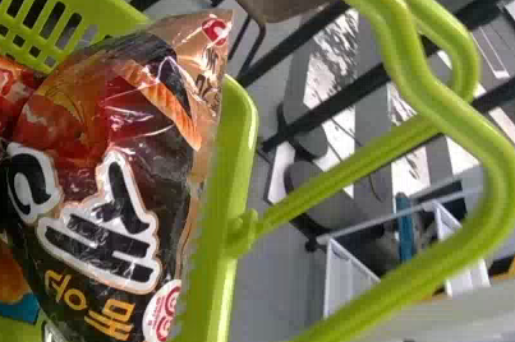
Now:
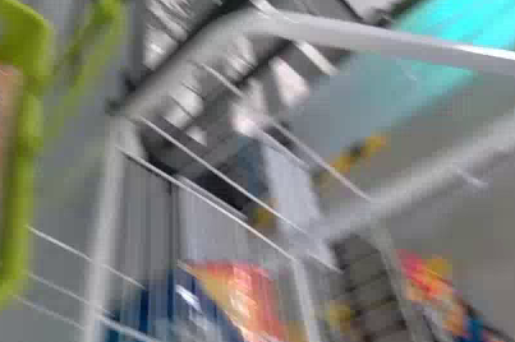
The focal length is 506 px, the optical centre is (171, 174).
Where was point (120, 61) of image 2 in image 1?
[277, 97]
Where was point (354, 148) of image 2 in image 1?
out of view
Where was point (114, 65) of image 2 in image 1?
[270, 100]
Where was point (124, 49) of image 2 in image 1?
[283, 83]
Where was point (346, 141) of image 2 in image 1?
out of view
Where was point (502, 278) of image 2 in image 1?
out of view
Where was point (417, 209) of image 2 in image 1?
out of view
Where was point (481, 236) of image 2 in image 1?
out of view
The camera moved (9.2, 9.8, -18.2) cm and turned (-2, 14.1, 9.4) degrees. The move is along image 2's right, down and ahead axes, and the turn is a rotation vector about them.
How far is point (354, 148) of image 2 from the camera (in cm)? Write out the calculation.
In image 1: out of view, so can't triangulate
Depth by eye ≈ 204.4 cm
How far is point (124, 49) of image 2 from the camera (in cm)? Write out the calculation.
In image 1: (283, 83)
Lens distortion: small
Without the rotation = (283, 83) rotated by (2, -14.1, -9.4) degrees = (140, 60)
Disparity in x = 140 − 124 = 16 px
Pixels from centre = 140 − 171 = -31 px
Depth = (focal length × move right − pixels from centre × move ahead) / disparity = (506 × 9.2 − (-31) × (-18.2)) / 16 = (4655.2 − 564.2) / 16 = 4091 / 16 = 255.7 cm
